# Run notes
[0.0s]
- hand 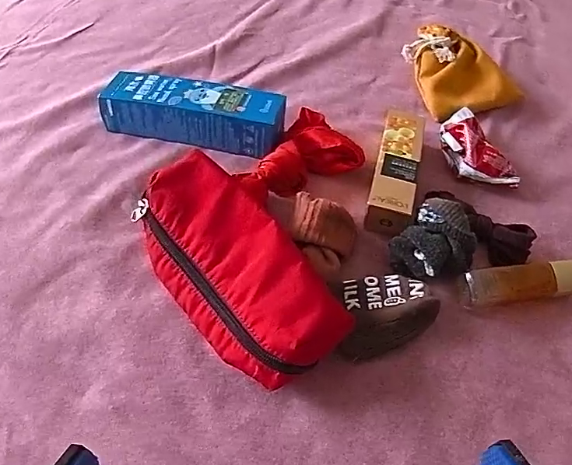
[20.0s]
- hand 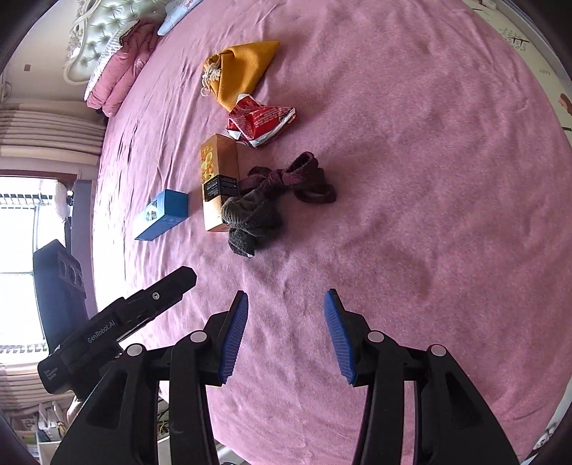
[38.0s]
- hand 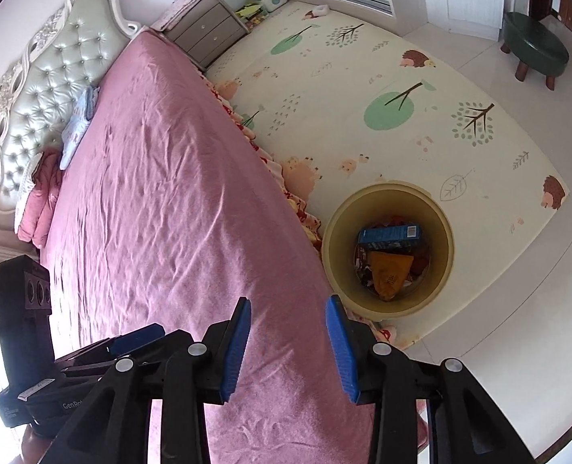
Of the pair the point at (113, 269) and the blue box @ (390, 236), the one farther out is the blue box @ (390, 236).
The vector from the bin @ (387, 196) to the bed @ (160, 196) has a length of 0.485 metres.
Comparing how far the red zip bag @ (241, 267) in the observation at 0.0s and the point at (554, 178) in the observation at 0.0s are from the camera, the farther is the point at (554, 178) in the observation at 0.0s.
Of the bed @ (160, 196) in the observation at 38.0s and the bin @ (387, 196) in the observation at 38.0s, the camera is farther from the bin.
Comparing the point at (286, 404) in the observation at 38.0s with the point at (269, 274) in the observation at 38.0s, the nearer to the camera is the point at (286, 404) in the observation at 38.0s.
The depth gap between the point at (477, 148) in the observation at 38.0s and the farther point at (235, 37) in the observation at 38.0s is 0.648 metres.
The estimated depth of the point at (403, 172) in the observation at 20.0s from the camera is 0.166 metres.
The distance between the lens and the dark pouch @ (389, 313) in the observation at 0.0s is 0.334 metres.
